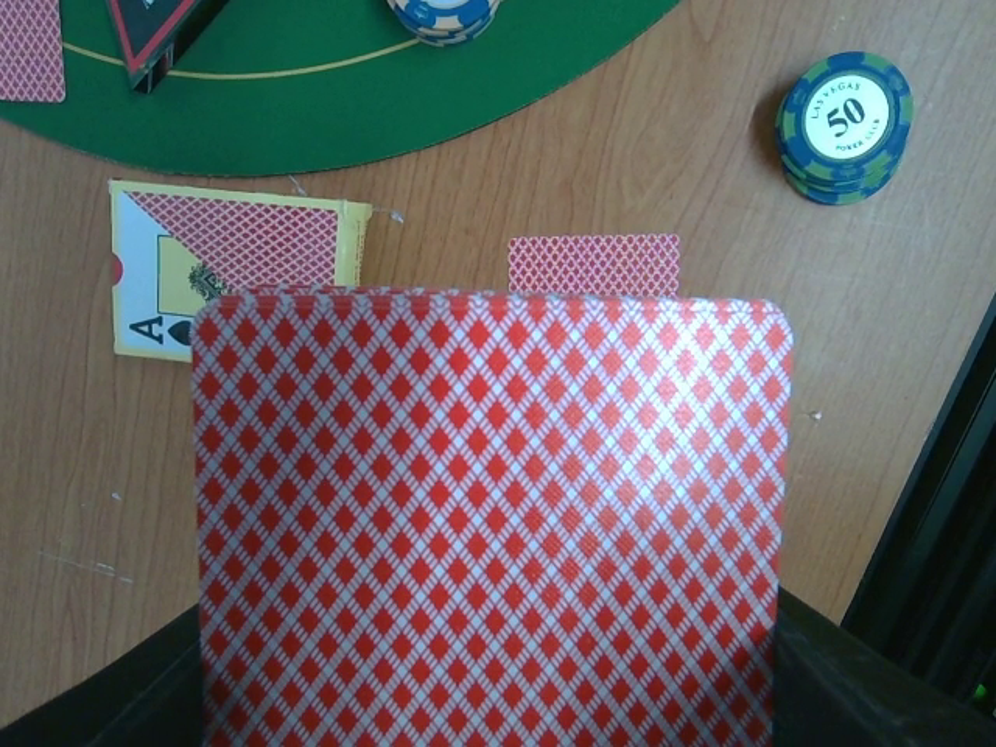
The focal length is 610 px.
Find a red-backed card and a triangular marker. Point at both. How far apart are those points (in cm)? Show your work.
Red-backed card: at (490, 514), depth ≈ 6.4 cm
Triangular marker: at (157, 31), depth ≈ 21.5 cm
Difference across the image ≈ 18.2 cm
Depth difference = 21.5 − 6.4 = 15.1 cm
Straight-line distance = √(difference across the image² + depth difference²) = √(18.2² + 15.1²) = 23.6 cm
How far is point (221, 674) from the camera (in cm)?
6.4
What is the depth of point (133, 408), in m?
0.258
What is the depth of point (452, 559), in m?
0.064
